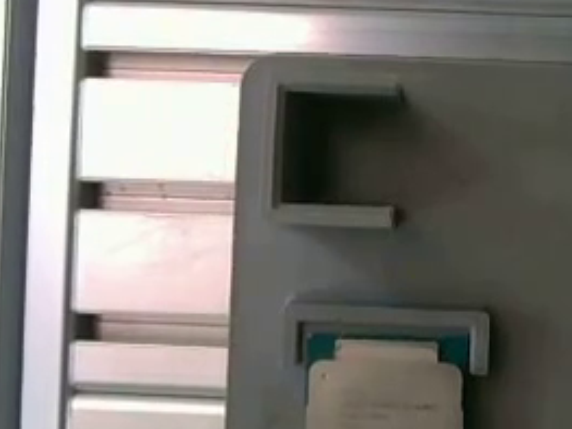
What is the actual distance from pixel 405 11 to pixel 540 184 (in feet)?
0.216

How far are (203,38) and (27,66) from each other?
0.056 metres

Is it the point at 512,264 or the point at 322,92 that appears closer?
the point at 322,92

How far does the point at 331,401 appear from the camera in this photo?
241 mm

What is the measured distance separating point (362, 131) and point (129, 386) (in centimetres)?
10.5

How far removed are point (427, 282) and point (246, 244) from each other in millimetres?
54

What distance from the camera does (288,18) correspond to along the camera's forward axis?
262 mm

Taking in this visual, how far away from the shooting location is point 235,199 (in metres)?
0.260

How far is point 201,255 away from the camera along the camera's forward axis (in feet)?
0.880

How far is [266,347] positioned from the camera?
25.8 centimetres

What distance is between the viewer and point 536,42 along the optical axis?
250 mm

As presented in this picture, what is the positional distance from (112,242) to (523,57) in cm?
13.6

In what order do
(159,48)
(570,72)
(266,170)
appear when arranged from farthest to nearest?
(159,48), (570,72), (266,170)

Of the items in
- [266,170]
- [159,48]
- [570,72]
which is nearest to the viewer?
[266,170]

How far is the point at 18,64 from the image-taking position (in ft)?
0.906

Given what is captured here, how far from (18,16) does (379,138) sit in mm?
118

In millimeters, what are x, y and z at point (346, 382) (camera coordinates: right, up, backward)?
(17, -46, -240)

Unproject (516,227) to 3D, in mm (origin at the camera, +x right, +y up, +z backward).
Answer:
(67, -4, -247)

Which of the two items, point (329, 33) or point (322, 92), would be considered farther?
point (329, 33)

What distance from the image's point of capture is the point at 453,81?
0.248 metres

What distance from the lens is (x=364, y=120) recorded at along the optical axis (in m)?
0.252

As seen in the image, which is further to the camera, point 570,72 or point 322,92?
point 570,72

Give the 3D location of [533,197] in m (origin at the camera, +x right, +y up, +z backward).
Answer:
(0.072, 0.005, -0.246)
